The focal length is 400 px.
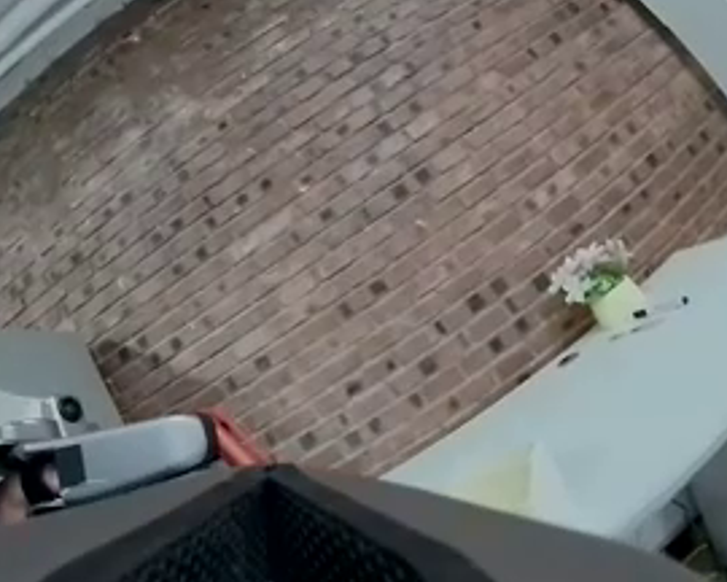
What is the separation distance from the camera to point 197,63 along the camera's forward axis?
43.57 inches

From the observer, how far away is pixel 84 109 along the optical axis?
1.093m

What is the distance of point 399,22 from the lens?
1.122 metres

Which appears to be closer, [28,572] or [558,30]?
[28,572]

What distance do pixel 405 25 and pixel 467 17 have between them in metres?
0.199

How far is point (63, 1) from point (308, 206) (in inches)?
45.09

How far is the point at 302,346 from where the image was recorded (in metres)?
1.040

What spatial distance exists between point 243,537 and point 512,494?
1.573 ft

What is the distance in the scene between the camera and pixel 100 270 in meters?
1.045

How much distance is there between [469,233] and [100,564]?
1.083 metres

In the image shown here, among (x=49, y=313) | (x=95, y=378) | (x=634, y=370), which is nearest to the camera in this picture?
(x=634, y=370)

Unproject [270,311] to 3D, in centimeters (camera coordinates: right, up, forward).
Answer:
(-24.0, -5.5, 104.6)

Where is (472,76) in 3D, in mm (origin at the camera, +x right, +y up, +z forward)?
(336, 609, 1109)

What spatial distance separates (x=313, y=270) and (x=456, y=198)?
16.65 inches

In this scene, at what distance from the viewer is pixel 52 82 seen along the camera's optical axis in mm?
1105

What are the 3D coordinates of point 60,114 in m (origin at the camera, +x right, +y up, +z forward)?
(-1.035, 0.622, 1.091)

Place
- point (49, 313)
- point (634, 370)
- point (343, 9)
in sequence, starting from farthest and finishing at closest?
point (343, 9) > point (49, 313) > point (634, 370)

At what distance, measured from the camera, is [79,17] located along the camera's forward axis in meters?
1.077

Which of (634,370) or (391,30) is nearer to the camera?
(634,370)

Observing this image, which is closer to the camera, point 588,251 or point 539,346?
point 588,251

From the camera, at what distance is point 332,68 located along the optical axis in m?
1.106

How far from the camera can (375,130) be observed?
1.091 m

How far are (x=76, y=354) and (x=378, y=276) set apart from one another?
0.830m
